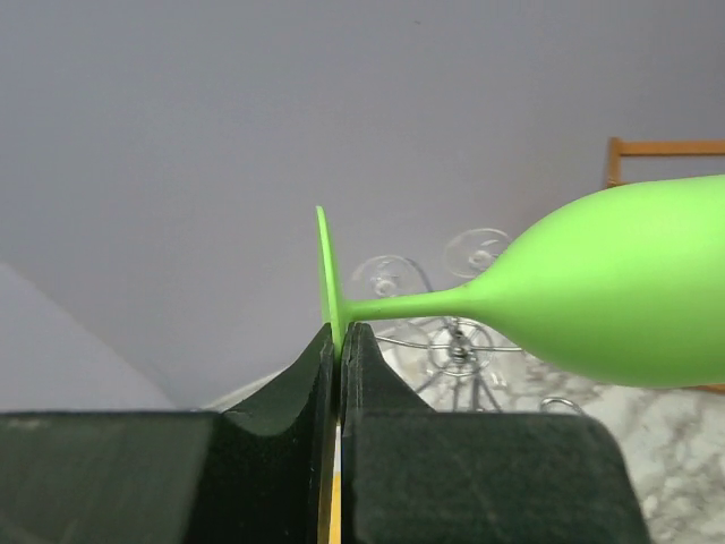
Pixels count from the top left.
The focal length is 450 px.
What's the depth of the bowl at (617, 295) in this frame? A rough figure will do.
5 in.

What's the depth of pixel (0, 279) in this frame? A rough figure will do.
21 in.

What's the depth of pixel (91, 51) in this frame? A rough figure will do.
17 in.

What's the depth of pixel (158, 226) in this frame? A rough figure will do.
23 in.

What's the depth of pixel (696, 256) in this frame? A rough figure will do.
5 in.

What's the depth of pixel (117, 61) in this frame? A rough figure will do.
17 in.

